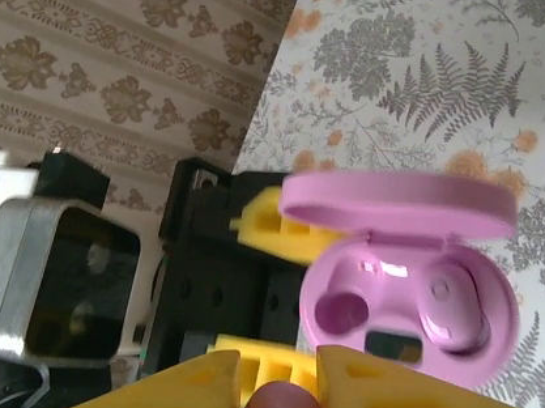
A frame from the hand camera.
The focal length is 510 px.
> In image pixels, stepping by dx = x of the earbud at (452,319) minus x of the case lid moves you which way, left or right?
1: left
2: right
2: right
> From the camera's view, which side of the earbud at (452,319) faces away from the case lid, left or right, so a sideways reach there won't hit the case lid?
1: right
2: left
1: right
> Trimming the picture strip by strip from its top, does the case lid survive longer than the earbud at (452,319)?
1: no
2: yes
1: no
